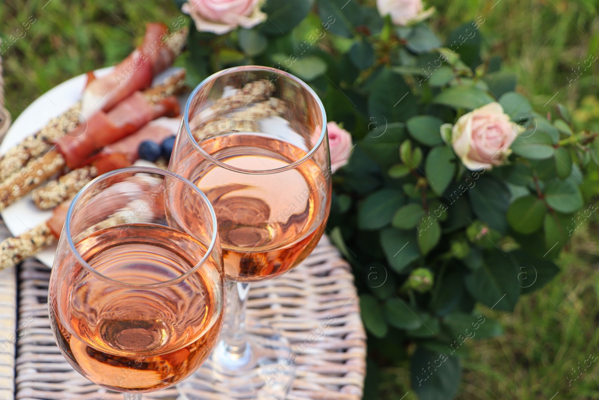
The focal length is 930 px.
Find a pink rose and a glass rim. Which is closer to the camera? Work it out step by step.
Pink rose: pixel (483, 137), depth ≈ 57.7 cm
Glass rim: pixel (143, 171), depth ≈ 43.4 cm
Depths: 43.4 < 57.7
Closer: glass rim
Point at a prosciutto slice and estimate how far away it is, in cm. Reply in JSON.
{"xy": [112, 126], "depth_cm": 63.7}
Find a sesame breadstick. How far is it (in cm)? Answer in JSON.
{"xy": [63, 188], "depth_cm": 59.2}
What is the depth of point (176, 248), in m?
0.449
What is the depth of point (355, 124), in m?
0.677
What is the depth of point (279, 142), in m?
0.494
